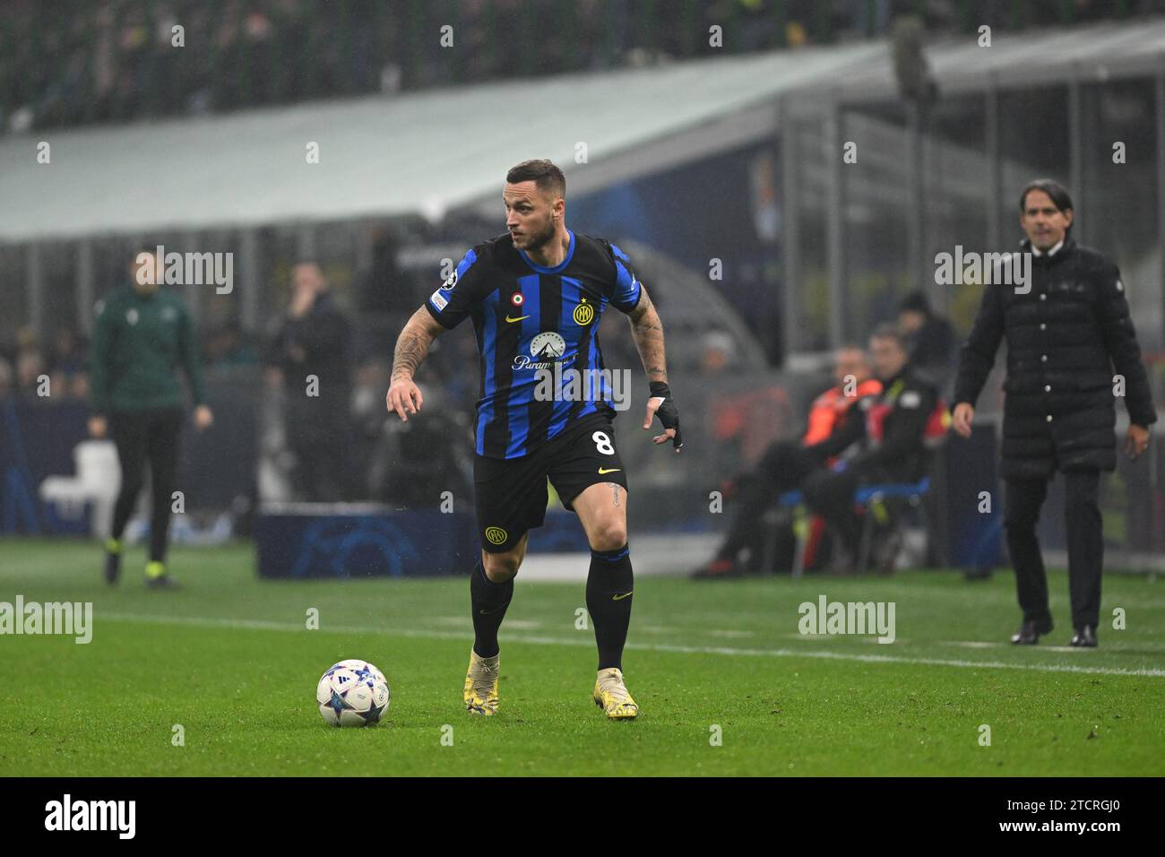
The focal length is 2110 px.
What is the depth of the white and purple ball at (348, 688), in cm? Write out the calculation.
Edges: (315, 693), (390, 693)
Actual size ~ 27.7 cm
Apparent size = 390 - 315 = 75 px
Distance = focal length * actual size / apparent size = 2110 * 27.7 / 75 = 779.3 cm
